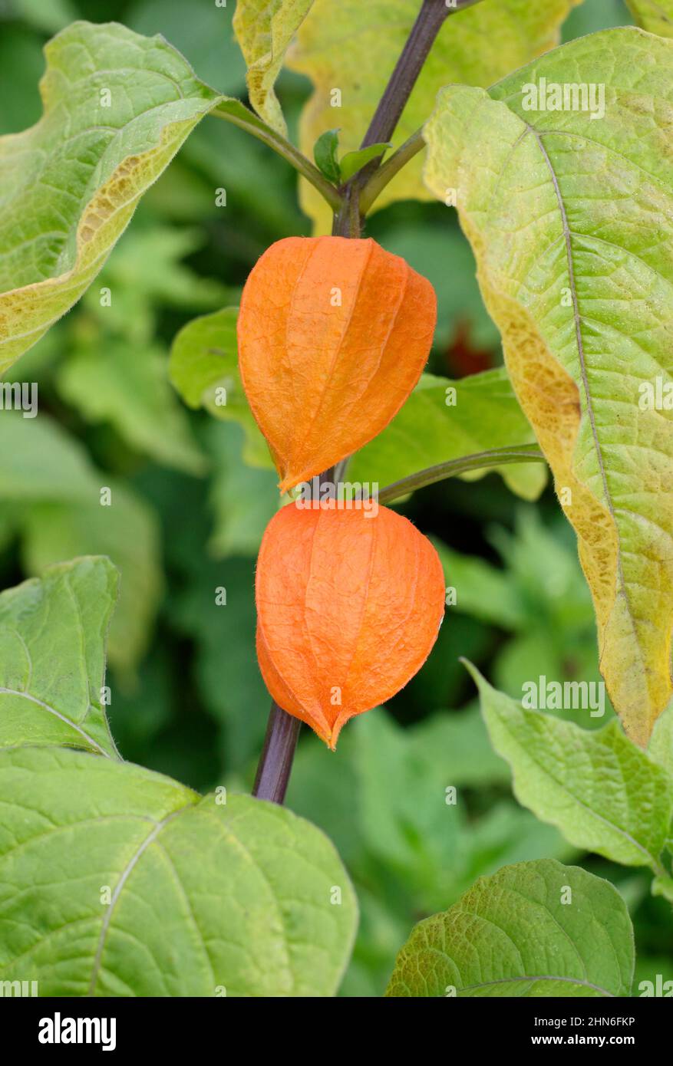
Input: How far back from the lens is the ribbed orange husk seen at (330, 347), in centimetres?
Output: About 34.0 centimeters.
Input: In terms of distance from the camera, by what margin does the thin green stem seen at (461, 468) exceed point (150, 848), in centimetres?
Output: About 7.0 centimeters.
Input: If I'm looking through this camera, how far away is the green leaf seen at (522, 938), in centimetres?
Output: About 37.1 centimeters.
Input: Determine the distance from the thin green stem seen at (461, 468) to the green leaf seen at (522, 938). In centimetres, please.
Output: About 10.3 centimeters.
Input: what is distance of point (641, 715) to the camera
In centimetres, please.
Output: About 33.4 centimeters.
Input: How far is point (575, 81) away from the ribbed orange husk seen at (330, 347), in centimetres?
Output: About 7.0 centimeters.
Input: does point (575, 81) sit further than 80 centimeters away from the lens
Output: Nope.
